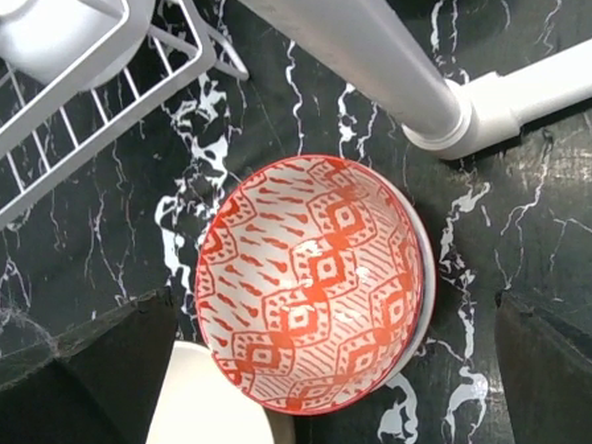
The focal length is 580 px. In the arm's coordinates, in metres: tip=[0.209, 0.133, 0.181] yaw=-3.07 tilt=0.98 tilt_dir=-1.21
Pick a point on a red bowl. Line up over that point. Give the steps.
Red bowl: pixel (311, 251)
Going straight down, the gripper lands at: (438, 287)
Gap right in the picture ≈ -0.077 m
Gap up in the picture ≈ 0.018 m
Picture right, in the arm's axes = (cos(yaw), sin(yaw)) = (cos(-3.07), sin(-3.07)) = (-0.997, -0.072)
Picture up, in the arm's axes = (-sin(yaw), cos(yaw)) = (0.072, -0.997)
Move = gap right * picture right + gap up * picture up = -0.077 * (-0.997, -0.072) + 0.018 * (0.072, -0.997) = (0.078, -0.012) m
Goal = tip + move = (0.209, 0.133) + (0.078, -0.012) = (0.287, 0.121) m
Distance to move = sqrt(0.078^2 + (-0.012)^2) = 0.079 m
Lined up before moving (within 0.02 m)? 0.079 >= 0.02, so no
